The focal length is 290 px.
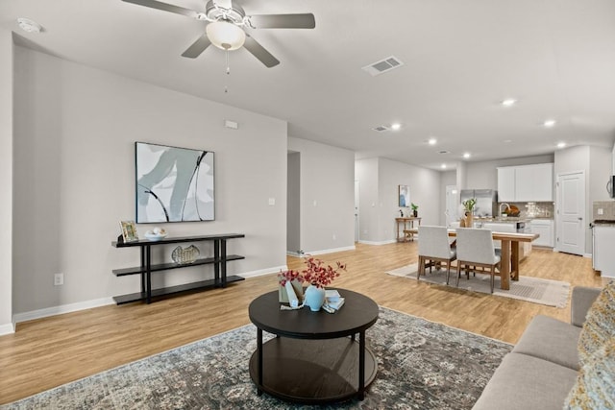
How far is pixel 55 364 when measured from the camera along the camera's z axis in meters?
2.17

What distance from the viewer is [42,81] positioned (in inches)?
121

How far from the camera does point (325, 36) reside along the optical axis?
264 centimetres

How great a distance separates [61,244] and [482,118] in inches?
247

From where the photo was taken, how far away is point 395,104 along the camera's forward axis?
14.4ft

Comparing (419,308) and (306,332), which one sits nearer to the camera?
(306,332)

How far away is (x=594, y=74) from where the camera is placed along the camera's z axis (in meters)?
3.30

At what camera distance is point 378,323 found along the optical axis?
9.47ft

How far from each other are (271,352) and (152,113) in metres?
3.30

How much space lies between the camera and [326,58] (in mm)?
3039

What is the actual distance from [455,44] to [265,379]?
3.22m

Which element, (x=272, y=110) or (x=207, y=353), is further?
(x=272, y=110)

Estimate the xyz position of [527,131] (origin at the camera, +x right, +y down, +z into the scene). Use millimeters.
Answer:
(4364, -1471, 5824)

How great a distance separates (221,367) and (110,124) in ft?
10.0

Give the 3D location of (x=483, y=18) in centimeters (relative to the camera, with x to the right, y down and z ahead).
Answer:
(142, -151, 237)

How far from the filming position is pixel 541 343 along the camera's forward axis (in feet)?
5.11

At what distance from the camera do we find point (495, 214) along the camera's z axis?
9.32m

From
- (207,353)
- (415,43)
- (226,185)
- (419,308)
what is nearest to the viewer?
(207,353)

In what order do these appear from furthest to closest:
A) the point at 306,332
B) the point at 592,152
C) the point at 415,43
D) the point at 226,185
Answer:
1. the point at 592,152
2. the point at 226,185
3. the point at 415,43
4. the point at 306,332

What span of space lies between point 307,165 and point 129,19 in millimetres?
4623

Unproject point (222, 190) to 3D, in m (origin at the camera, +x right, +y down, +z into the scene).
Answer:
(-1.30, -0.22, 4.49)

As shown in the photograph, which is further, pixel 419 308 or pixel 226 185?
pixel 226 185

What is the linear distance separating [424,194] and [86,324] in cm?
1079
